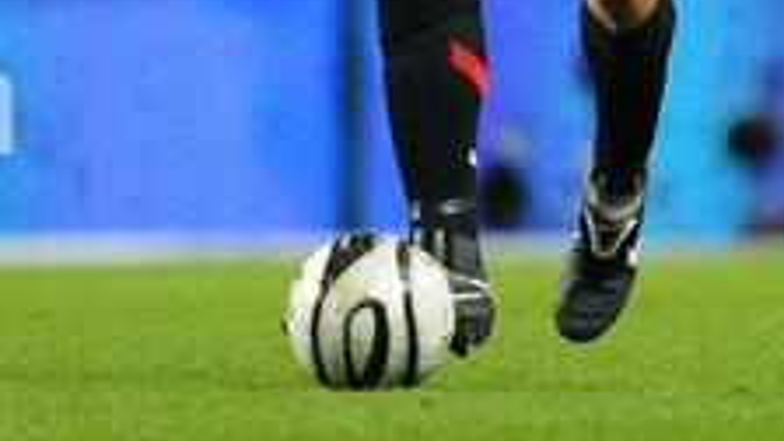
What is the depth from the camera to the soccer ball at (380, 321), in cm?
1067.2
